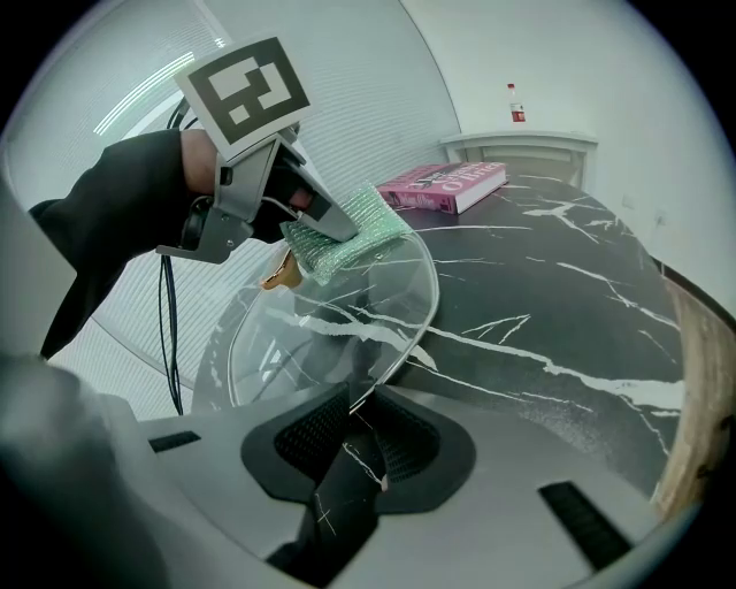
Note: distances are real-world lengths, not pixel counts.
Pixel (501, 276) lies at a distance from pixel (397, 327) of about 10 centimeters.
Pixel (337, 215) lies at a distance from pixel (408, 311) of about 11 centimeters.
Pixel (483, 186) lies at a distance from pixel (347, 270) of about 25 centimeters.
In this image, the depth of pixel (337, 215) is roughly 15 centimeters.
Looking through the camera, pixel (483, 186) is about 21 centimeters away.
